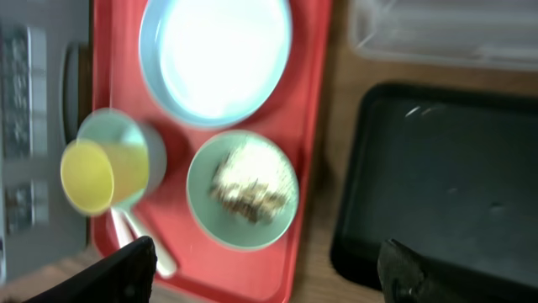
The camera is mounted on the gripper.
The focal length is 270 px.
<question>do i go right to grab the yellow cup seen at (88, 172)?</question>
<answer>no</answer>
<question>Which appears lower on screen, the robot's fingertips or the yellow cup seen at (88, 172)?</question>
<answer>the robot's fingertips</answer>
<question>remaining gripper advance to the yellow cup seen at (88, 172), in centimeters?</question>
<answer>19.2</answer>
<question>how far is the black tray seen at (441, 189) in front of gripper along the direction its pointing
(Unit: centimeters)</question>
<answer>14.4</answer>
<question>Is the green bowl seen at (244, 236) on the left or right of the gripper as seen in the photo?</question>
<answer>left</answer>
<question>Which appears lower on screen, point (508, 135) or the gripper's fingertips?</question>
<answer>the gripper's fingertips</answer>
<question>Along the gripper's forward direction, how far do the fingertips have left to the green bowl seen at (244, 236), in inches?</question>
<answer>6.5</answer>
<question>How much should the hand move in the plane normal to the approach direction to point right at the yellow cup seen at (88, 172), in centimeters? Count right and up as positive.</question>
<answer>(-20.0, -7.7)</answer>
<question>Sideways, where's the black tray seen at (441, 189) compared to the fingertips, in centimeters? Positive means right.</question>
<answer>+16.3</answer>
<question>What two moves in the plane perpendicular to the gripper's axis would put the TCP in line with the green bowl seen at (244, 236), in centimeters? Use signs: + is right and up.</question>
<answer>(-2.6, -14.0)</answer>
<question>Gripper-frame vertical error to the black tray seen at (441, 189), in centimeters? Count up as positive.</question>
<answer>-6.7</answer>
